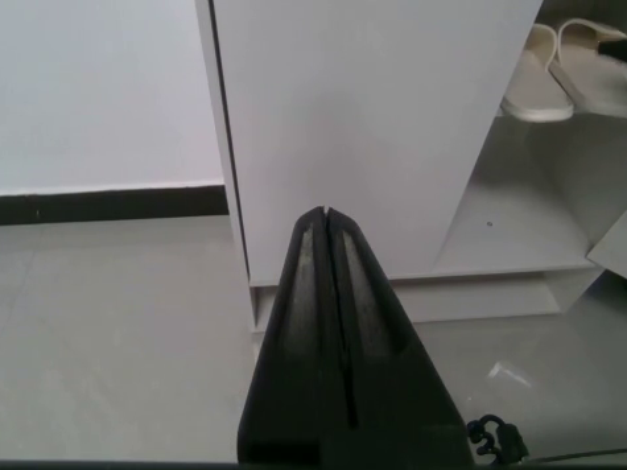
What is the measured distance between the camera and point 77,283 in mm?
639

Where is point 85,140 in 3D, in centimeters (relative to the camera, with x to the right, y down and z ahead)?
(-33.5, -13.8, 60.8)

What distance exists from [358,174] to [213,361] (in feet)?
1.129

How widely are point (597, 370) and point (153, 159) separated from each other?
70.7 centimetres

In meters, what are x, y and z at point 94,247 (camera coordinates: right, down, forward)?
(-0.360, 0.020, 0.680)

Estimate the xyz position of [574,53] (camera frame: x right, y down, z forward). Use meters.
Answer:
(0.263, -0.183, 0.447)

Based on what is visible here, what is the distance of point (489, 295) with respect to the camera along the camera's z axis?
0.658 metres

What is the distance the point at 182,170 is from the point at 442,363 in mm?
480

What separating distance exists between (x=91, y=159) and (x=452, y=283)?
1.897 ft

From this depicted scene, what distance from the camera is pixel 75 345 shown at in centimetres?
58.0

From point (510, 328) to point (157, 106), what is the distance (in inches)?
23.51

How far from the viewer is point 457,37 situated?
1.007ft

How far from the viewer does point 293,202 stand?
409mm

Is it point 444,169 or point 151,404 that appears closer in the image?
point 444,169

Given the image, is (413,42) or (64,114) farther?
(64,114)

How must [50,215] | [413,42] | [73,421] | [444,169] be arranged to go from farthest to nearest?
1. [50,215]
2. [73,421]
3. [444,169]
4. [413,42]

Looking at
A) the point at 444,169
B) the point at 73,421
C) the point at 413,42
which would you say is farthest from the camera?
the point at 73,421

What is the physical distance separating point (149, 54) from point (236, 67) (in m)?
0.297

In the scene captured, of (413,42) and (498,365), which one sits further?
(498,365)

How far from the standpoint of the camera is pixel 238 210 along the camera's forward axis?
404mm

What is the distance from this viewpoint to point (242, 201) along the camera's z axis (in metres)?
0.399

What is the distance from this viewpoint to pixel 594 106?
15.48 inches

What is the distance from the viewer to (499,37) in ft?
1.017
